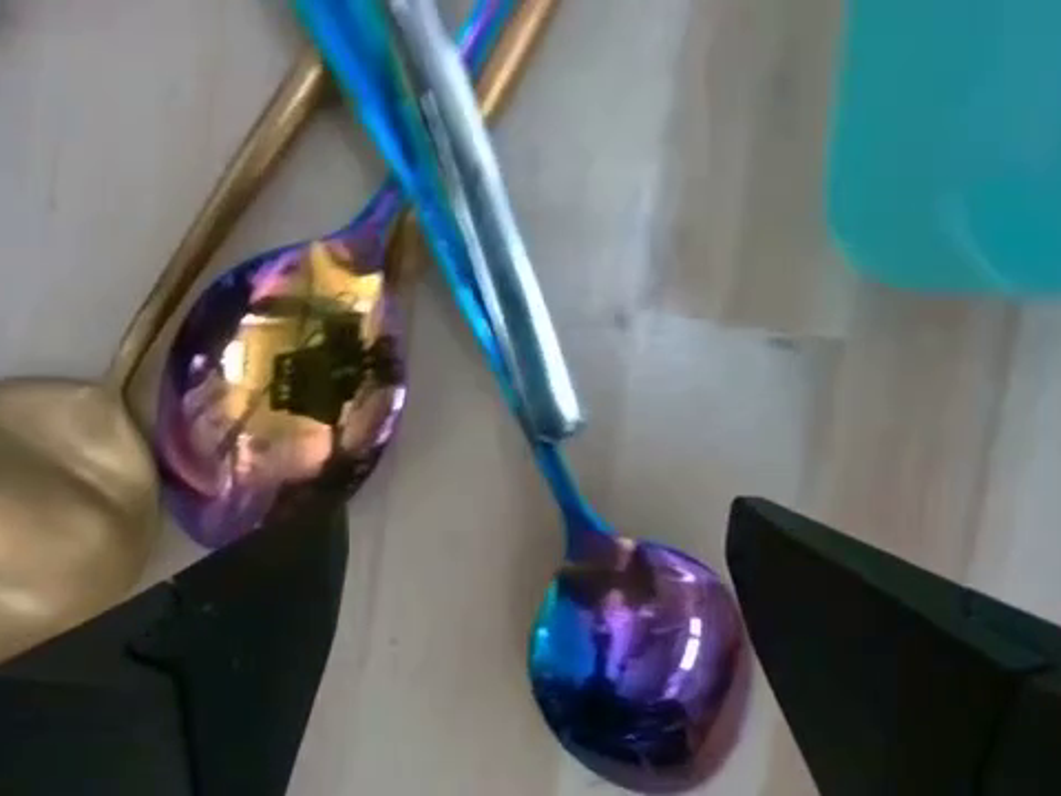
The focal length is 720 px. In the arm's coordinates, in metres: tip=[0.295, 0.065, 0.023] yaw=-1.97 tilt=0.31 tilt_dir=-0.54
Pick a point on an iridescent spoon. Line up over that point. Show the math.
Iridescent spoon: at (635, 651)
Spot straight below the gripper: (518, 483)
Error right in the image: about 0.019 m
Error up in the image: about -0.027 m
Image right, in the arm's axes = (cos(yaw), sin(yaw)) = (cos(-1.97), sin(-1.97)) = (-0.389, -0.921)
Image up, in the arm's axes = (-sin(yaw), cos(yaw)) = (0.921, -0.389)
Move = error right * image right + error up * image up = 0.019 * (-0.389, -0.921) + (-0.027) * (0.921, -0.389) = (-0.032, -0.007) m
New position = tip + move = (0.295, 0.065) + (-0.032, -0.007) = (0.263, 0.058) m
Length of the move = sqrt((-0.032)^2 + (-0.007)^2) = 0.033 m
Lined up before the move (within 0.02 m)? 0.033 >= 0.02, so no
